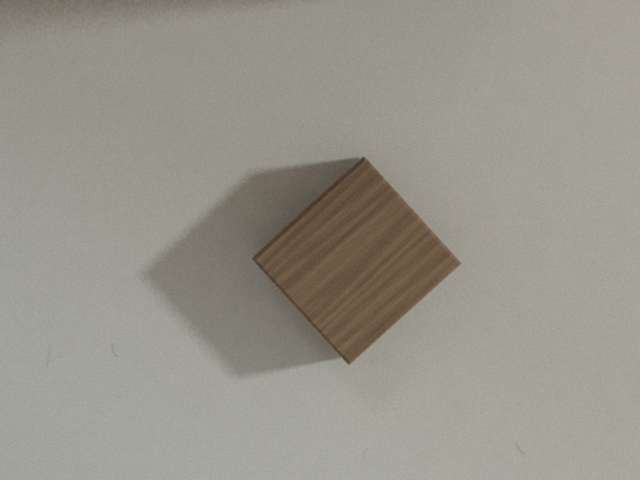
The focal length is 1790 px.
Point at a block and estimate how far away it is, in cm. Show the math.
Position in the image: (356, 260)
Edge pixels: (300, 311), (412, 209)
Size in pixels = sqrt((412 - 300)**2 + (311 - 209)**2) = 151 px
Real size ~ 4.5 cm
Depth = focal length * real size / size in pixels = 1790 * 4.5 / 151 = 53.3 cm
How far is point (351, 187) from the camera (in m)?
0.526
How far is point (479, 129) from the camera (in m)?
0.548
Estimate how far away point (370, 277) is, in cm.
52.7
